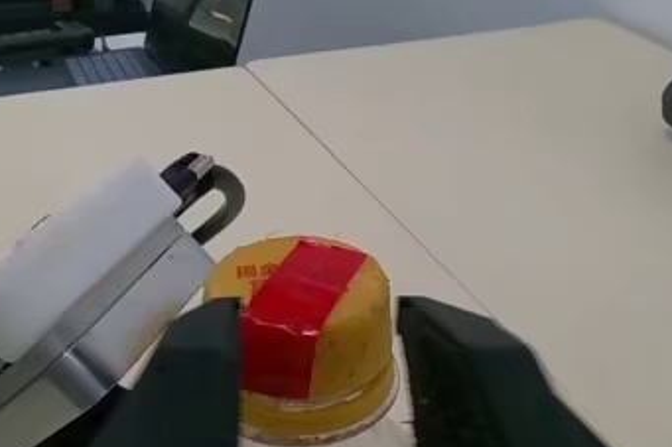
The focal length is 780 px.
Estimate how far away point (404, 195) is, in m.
0.479
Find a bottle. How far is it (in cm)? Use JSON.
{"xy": [328, 357], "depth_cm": 9.7}
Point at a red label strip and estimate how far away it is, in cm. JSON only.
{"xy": [284, 316], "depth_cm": 9.7}
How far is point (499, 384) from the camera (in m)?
0.074
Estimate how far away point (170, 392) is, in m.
0.074
